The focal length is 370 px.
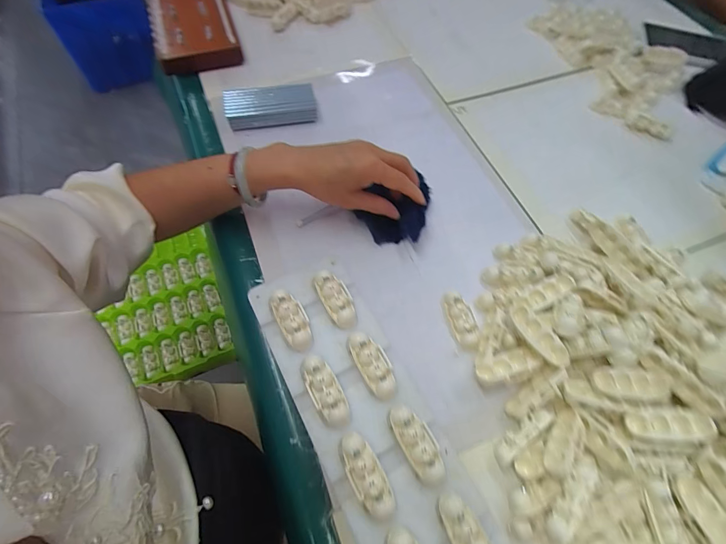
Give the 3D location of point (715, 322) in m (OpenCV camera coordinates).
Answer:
(0.333, 0.047, 0.352)

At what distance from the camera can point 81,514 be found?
237mm

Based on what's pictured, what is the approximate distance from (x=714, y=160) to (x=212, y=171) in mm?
626

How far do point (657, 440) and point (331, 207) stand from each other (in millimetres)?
376

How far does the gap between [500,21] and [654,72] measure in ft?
0.876

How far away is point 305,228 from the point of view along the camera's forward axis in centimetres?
42.5

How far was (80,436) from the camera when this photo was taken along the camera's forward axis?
10.32 inches

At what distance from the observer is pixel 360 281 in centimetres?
38.4

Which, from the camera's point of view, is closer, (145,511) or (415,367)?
(145,511)

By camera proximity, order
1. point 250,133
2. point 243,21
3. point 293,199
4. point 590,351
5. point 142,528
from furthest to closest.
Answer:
point 243,21 > point 250,133 > point 293,199 > point 590,351 > point 142,528

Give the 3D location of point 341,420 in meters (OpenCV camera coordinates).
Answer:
(-0.018, 0.122, 0.306)

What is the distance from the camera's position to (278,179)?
1.192 ft

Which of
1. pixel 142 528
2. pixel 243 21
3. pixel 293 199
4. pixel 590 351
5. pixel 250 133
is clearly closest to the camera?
pixel 142 528

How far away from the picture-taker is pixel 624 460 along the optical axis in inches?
11.71

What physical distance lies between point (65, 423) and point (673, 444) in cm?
45.8

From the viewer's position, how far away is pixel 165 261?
2.378ft

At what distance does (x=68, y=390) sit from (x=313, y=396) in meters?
0.180

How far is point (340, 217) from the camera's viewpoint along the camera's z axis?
0.435m

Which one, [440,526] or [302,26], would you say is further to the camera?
[302,26]

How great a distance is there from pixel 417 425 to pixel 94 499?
0.761ft

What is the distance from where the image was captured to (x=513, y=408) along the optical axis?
0.331 m

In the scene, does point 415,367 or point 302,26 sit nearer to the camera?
point 415,367

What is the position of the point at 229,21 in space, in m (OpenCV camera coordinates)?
(-0.199, -0.373, 0.555)
